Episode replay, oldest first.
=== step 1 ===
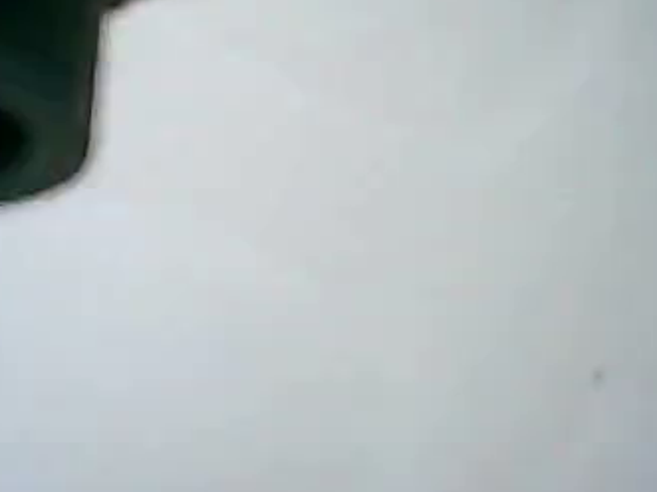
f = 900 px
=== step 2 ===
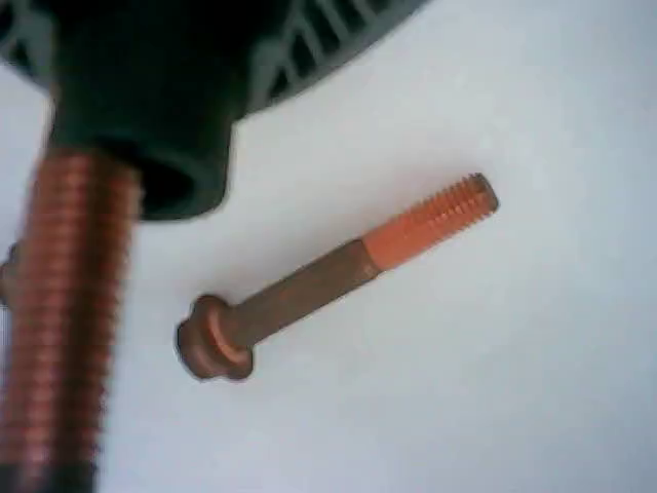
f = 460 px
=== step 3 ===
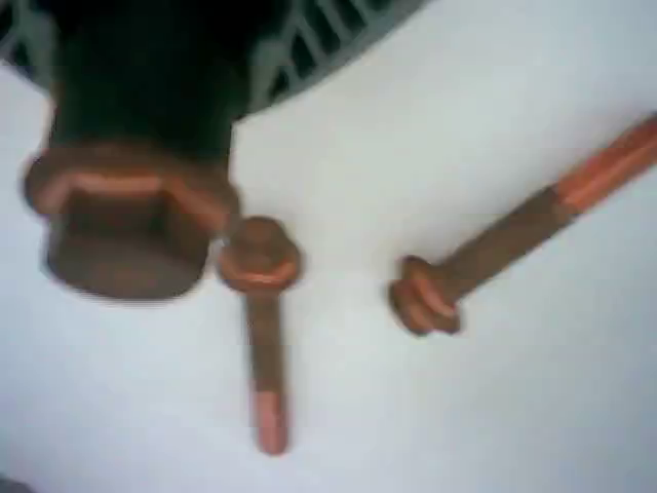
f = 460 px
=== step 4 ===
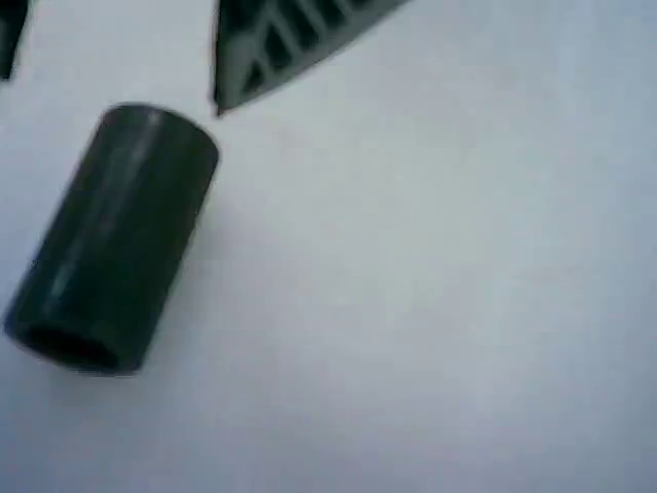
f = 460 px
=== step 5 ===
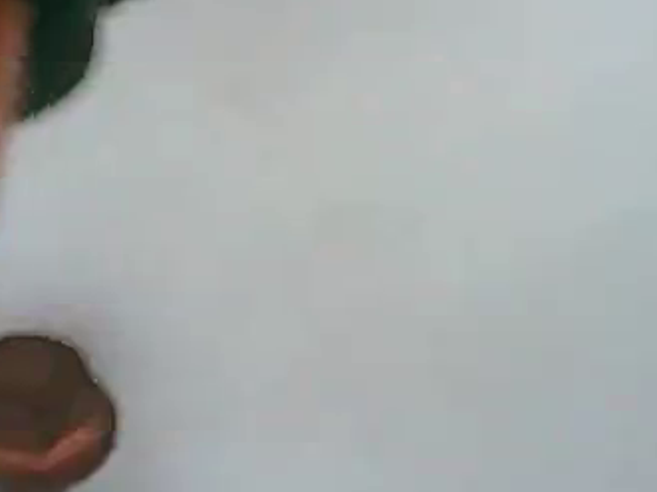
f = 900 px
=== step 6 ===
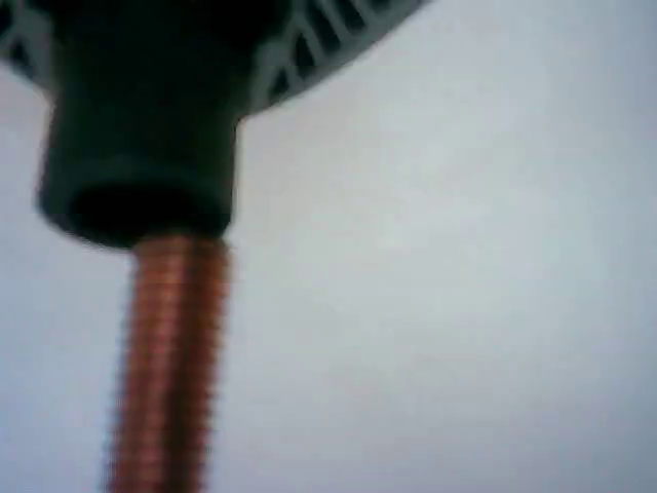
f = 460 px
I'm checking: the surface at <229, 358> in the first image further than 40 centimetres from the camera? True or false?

false

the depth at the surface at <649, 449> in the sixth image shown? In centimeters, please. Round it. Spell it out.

twenty centimetres

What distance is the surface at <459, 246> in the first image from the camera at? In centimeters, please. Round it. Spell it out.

twenty-three centimetres

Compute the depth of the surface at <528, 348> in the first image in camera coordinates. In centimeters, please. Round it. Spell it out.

twenty-four centimetres

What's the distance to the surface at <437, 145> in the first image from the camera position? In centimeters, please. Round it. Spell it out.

twenty-three centimetres

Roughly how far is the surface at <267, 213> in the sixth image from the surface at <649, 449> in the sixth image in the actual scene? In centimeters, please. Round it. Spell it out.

twenty-one centimetres

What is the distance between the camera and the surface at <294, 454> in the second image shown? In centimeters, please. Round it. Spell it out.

nineteen centimetres

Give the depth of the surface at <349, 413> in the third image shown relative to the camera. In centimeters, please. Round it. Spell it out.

twenty centimetres

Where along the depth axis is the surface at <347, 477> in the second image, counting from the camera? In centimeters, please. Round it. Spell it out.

eighteen centimetres

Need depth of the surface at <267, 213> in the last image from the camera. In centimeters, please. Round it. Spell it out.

twenty-five centimetres

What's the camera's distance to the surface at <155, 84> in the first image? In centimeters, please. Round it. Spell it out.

twenty-two centimetres

